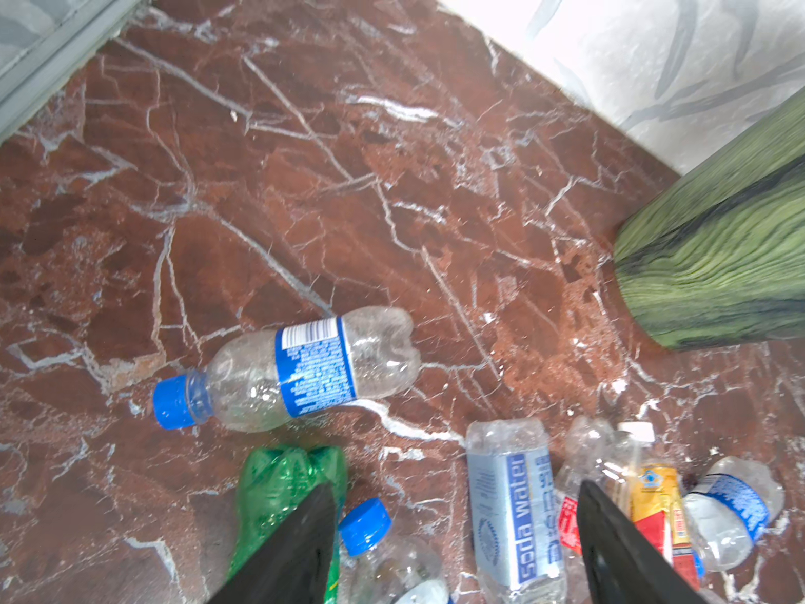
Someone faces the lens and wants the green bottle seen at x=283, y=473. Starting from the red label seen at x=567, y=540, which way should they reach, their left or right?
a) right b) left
a
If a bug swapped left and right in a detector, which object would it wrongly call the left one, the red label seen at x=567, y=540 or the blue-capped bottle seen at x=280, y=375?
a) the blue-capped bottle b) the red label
b
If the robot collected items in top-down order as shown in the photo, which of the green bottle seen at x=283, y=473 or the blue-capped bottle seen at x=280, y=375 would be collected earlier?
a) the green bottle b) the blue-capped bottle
b
